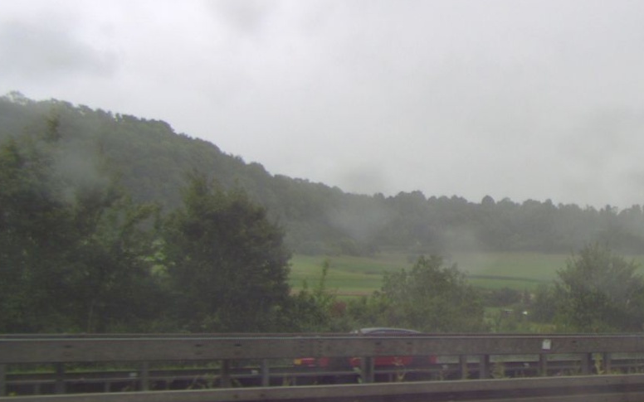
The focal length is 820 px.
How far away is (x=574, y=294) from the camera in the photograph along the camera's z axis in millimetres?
38887

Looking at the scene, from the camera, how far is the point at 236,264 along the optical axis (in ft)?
106

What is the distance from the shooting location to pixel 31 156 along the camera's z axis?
1165 inches

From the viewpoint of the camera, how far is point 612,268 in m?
38.8

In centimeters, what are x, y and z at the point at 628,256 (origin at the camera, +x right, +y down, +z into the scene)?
(1535, 255, 3920)

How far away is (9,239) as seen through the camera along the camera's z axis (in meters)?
29.9

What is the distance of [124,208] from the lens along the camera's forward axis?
33.2 m

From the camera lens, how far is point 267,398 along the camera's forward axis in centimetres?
718

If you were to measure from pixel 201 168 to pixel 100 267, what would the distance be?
16.7ft

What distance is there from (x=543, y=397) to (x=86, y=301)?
25.3 m

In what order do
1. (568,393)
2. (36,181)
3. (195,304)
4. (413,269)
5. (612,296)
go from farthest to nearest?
1. (413,269)
2. (612,296)
3. (195,304)
4. (36,181)
5. (568,393)

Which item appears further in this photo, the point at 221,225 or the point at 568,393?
the point at 221,225

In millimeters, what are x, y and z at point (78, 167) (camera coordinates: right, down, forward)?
(-8317, -1040, 31047)

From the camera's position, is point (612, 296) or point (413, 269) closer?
point (612, 296)

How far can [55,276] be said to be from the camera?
1203 inches

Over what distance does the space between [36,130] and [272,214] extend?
8.69 metres

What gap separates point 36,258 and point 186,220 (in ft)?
16.8

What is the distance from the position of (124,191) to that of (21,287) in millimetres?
5693

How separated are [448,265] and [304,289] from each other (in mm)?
29882

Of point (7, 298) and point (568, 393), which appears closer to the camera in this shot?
point (568, 393)

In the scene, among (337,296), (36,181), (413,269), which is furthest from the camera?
(413,269)

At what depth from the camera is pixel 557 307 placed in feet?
129

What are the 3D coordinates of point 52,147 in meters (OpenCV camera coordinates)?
(-9.07, -1.68, 30.82)
